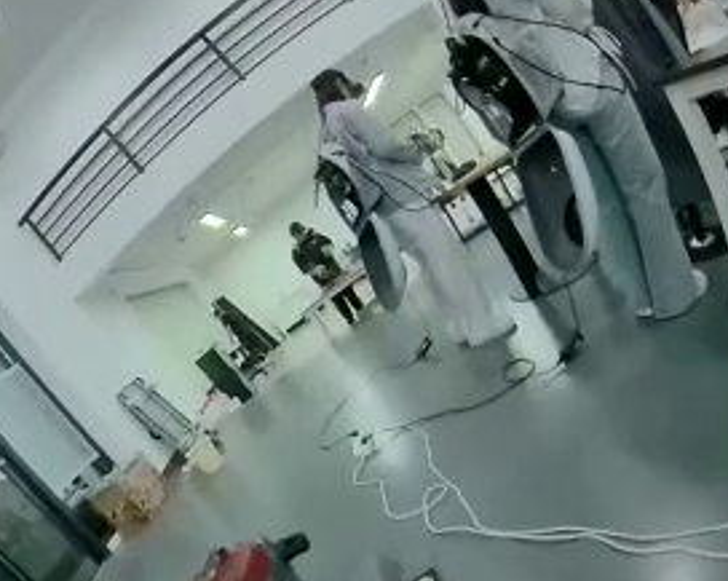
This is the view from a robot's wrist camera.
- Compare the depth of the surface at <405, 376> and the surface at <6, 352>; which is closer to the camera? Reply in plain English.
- The closer one is the surface at <405, 376>.
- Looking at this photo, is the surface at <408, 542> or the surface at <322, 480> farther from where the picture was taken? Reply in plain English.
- The surface at <322, 480> is further.
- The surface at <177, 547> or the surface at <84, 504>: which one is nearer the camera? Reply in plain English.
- The surface at <177, 547> is closer.
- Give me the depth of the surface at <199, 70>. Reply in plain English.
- Maybe 4.38 m.
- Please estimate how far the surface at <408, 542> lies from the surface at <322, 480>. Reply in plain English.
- Roughly 0.78 m.
